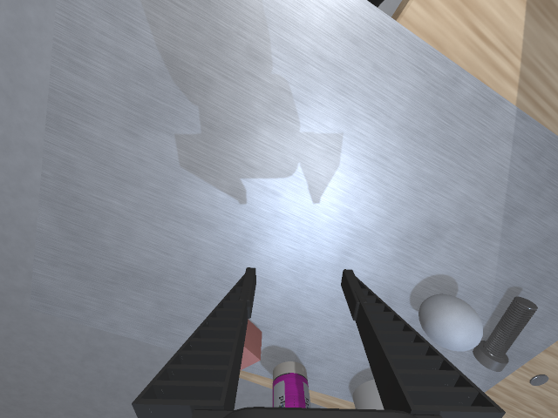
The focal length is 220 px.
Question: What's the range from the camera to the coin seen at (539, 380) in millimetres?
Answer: Estimated at 336 millimetres.

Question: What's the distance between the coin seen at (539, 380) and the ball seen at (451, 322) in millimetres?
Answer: Around 294 millimetres.

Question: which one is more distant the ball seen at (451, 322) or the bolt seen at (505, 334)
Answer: the bolt

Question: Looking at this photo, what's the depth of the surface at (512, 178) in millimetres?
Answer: Depth: 211 millimetres.

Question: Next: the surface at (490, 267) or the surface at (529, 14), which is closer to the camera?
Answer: The surface at (529, 14), I think.

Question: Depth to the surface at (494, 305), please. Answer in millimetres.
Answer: Depth: 275 millimetres.

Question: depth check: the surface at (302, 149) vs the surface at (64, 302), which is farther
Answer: The surface at (64, 302).

